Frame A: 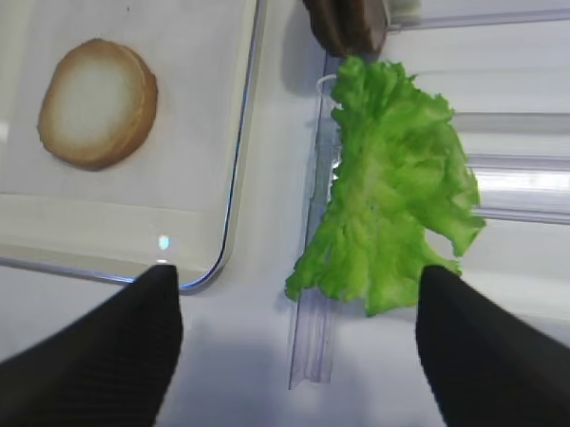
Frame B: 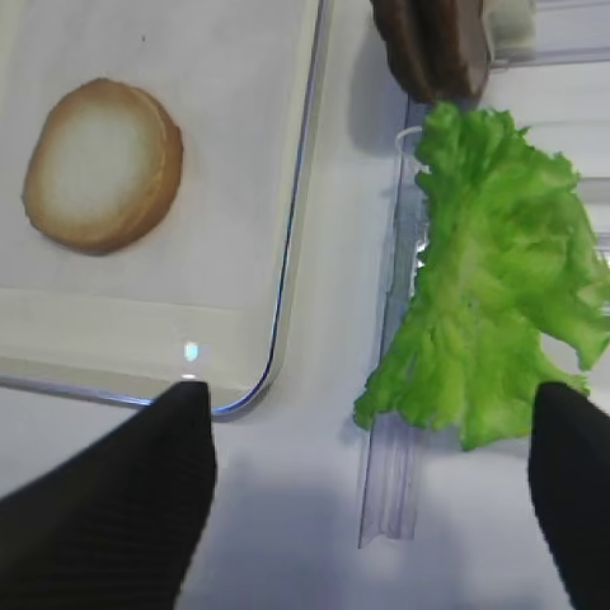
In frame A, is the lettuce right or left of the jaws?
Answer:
Right.
